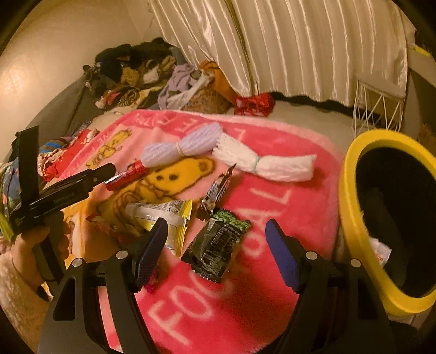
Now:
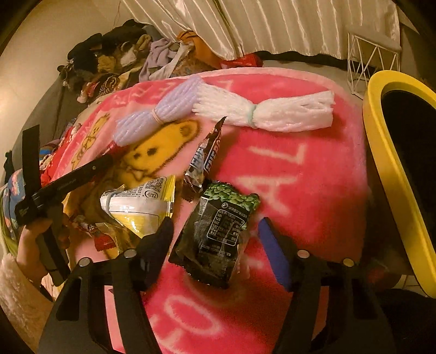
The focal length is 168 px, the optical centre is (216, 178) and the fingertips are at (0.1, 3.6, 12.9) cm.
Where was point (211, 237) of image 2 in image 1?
[213, 245]
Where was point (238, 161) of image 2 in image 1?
[240, 197]
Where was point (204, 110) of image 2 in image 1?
[220, 154]
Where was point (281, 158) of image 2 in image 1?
[271, 198]
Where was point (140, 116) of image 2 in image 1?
[165, 146]
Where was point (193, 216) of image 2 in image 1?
[203, 230]
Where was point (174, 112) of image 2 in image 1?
[195, 149]
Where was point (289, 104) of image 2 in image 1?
[282, 162]
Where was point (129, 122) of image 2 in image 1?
[155, 149]
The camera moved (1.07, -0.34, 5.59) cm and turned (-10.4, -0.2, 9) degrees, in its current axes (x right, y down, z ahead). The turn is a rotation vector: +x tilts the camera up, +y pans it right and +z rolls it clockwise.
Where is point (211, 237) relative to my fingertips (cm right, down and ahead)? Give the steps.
Same point in image 1: (213, 245)
Lens distortion: too large to triangulate
Estimated depth ≈ 10.5 cm
Right of the camera = (x - centre x) * depth / focal length = (211 - 216) * 10.5 / 168 = -0.3 cm
Down from the camera = (y - centre y) * depth / focal length = (237 - 178) * 10.5 / 168 = 3.7 cm
Offset = (right, down, depth) - fingertips = (-0.3, 3.7, 10.5) - (0.1, 3.6, 12.9) = (-0.4, 0.1, -2.4) cm
Is that point where the fingertips would close? yes
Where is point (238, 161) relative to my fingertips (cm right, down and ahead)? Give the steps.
Same point in image 1: (240, 197)
Lens distortion: small
Corrected for the turn = (240, 197) rotated by (10.4, 0.2, -9) degrees = (241, 163)
Shift in x = 241 - 238 = 3 px, too small to triangulate
Estimated depth ≈ 14.3 cm
Right of the camera = (x - centre x) * depth / focal length = (238 - 216) * 14.3 / 168 = 1.9 cm
Down from the camera = (y - centre y) * depth / focal length = (161 - 178) * 14.3 / 168 = -1.4 cm
Offset = (right, down, depth) - fingertips = (1.9, -1.4, 14.3) - (0.1, 3.6, 12.9) = (1.8, -5.0, 1.4) cm
Is that point where the fingertips would close? no
